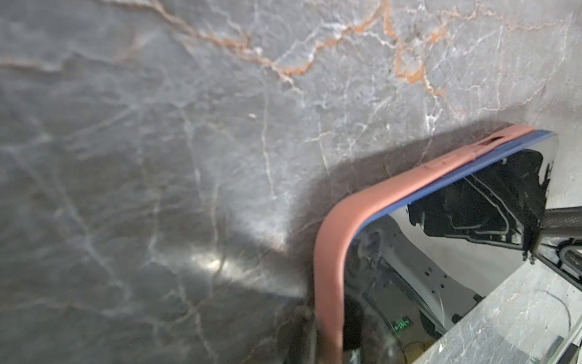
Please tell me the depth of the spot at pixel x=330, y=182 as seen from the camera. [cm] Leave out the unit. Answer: 9.1
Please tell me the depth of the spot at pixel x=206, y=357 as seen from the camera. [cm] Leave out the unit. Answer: 8.5
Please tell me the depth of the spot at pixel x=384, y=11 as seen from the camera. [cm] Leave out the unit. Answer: 8.4
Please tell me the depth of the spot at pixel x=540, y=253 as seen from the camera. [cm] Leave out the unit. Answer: 15.5
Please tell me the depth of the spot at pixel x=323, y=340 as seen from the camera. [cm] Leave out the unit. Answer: 9.5
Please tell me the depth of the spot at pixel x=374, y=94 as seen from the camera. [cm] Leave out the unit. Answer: 9.1
